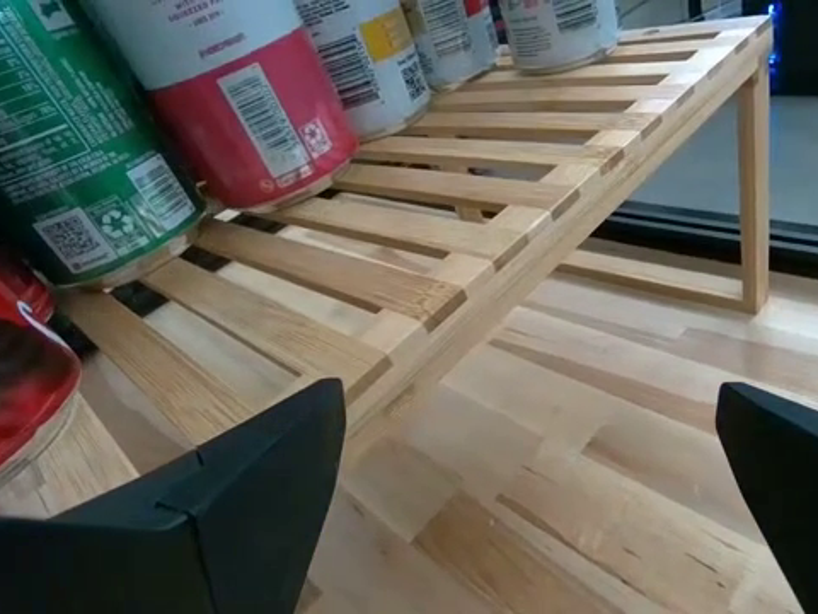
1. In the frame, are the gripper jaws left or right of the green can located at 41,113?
right
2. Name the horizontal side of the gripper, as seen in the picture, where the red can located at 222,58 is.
left
